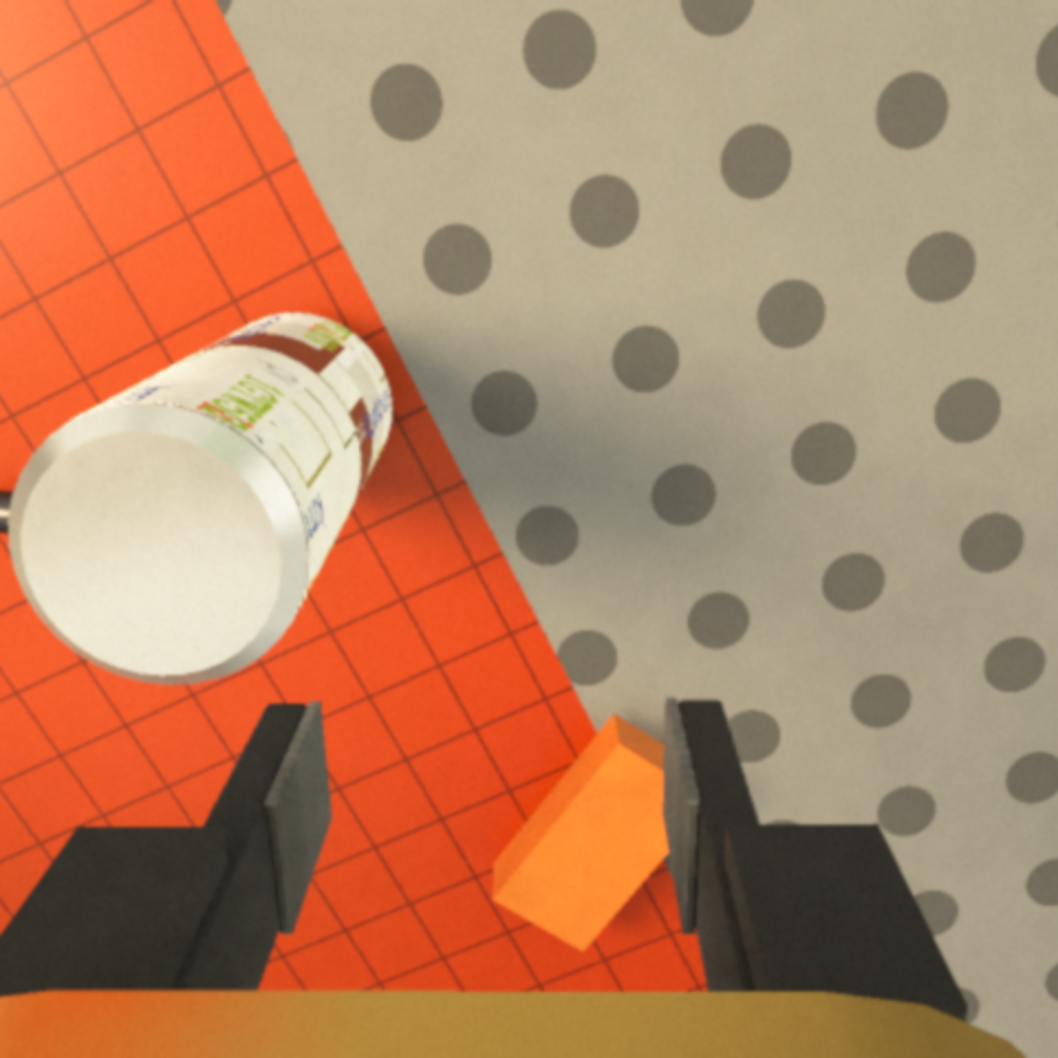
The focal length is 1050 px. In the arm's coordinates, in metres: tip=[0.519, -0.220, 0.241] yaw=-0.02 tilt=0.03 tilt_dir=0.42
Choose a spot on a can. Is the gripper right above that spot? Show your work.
Can: pixel (201, 501)
Where the gripper would land: (508, 467)
Gap right in the image ~ -0.050 m
Gap up in the image ~ 0.032 m (measured parallel to the ground, though from here the point appears below the landing spot)
Image right, in the arm's axes = (cos(yaw), sin(yaw)) = (cos(-0.02), sin(-0.02)) = (1.000, -0.020)
Image up, in the arm's axes = (-sin(yaw), cos(yaw)) = (0.020, 1.000)
Move = gap right * image right + gap up * image up = -0.050 * (1.000, -0.020) + 0.032 * (0.020, 1.000) = (-0.049, 0.033) m
New position = tip + move = (0.519, -0.220) + (-0.049, 0.033) = (0.470, -0.187) m
Length of the move = sqrt((-0.049)**2 + 0.033**2) = 0.059 m
Lined up (within 0.02 m)? 0.059 >= 0.02, so no
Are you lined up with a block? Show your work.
Block: pixel (589, 838)
Where the gripper would land: (508, 467)
Gap right in the image ~ 0.022 m
Gap up in the image ~ -0.117 m
Image right, in the arm's axes = (cos(yaw), sin(yaw)) = (cos(-0.02), sin(-0.02)) = (1.000, -0.020)
Image up, in the arm's axes = (-sin(yaw), cos(yaw)) = (0.020, 1.000)
Move = gap right * image right + gap up * image up = 0.022 * (1.000, -0.020) + (-0.117) * (0.020, 1.000) = (0.020, -0.117) m
New position = tip + move = (0.519, -0.220) + (0.020, -0.117) = (0.539, -0.337) m
Length of the move = sqrt(0.020**2 + (-0.117)**2) = 0.119 m
Lined up (within 0.02 m)? 0.119 >= 0.02, so no
